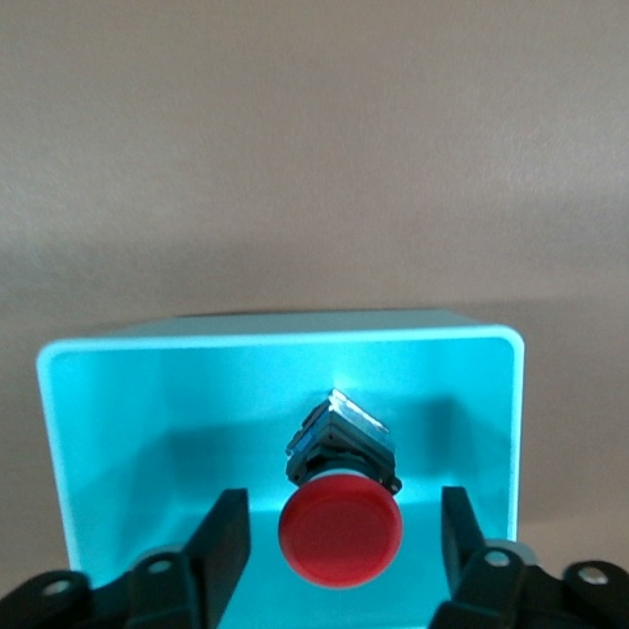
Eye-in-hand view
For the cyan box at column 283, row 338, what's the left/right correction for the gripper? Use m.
Roughly 0.017 m to the left.
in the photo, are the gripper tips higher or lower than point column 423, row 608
In the photo, the gripper tips appear higher than point column 423, row 608.
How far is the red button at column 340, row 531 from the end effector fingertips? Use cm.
I estimate 1.7 cm.
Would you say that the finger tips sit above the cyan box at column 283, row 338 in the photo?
No.
